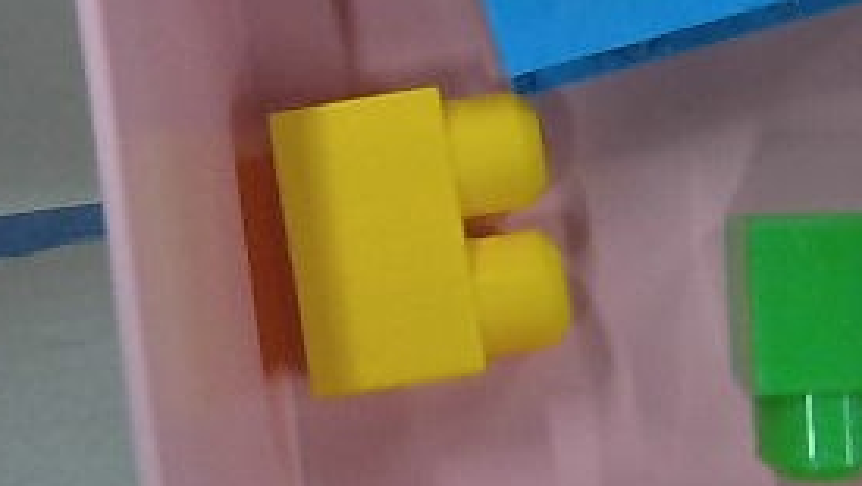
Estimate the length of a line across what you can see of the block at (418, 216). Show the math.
Physical size: about 6.3 cm
Edge pixels: (398, 91), (446, 379)
Size in pixels = sqrt((446 - 398)^2 + (379 - 91)^2) = 292 px
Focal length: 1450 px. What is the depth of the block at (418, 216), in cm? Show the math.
Depth = focal length * physical size / size in pixels = 1450 * 6.3 / 292 = 31.3 cm
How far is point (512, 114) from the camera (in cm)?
31.8
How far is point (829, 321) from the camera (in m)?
0.305
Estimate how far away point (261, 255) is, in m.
0.340
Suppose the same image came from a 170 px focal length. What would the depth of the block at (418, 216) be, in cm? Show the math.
Depth = focal length * physical size / size in pixels = 170 * 6.3 / 292 = 3.7 cm
